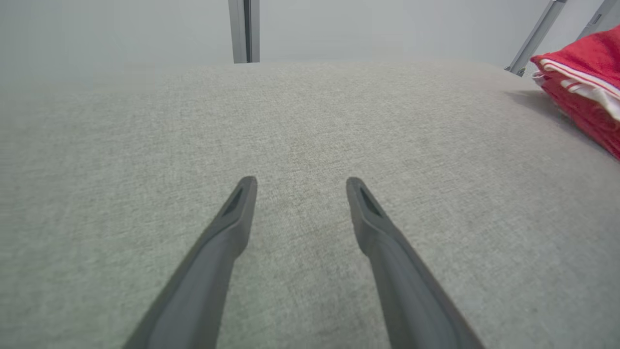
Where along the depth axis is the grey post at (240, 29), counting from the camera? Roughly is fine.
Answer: 53 cm
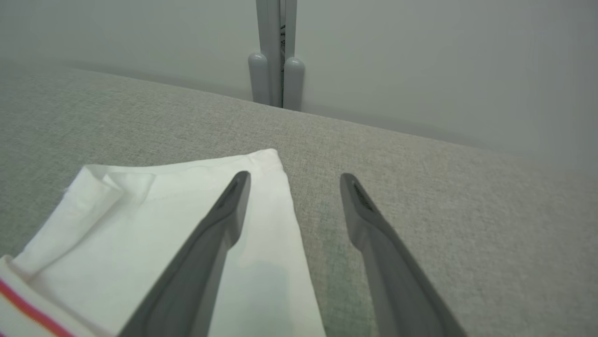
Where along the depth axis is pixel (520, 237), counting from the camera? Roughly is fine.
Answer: 15 cm
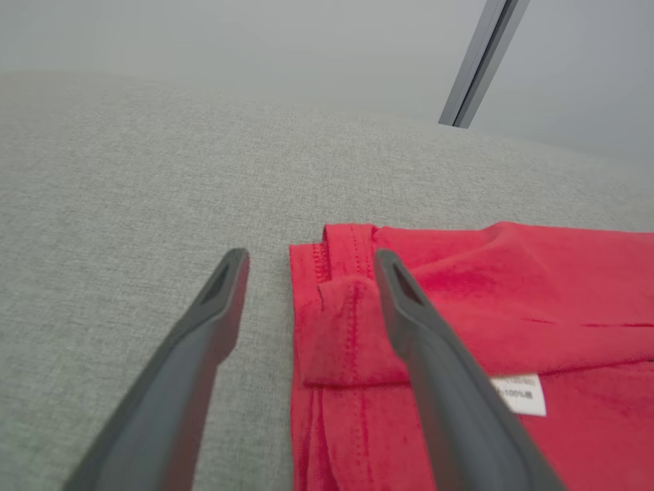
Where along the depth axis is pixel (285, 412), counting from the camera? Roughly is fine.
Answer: 13 cm
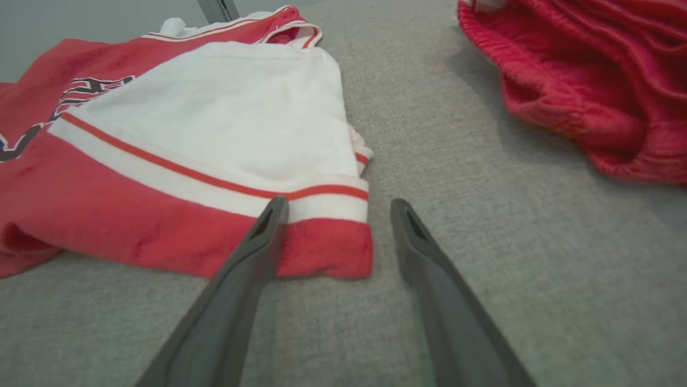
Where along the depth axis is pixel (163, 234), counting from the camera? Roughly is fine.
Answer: 10 cm
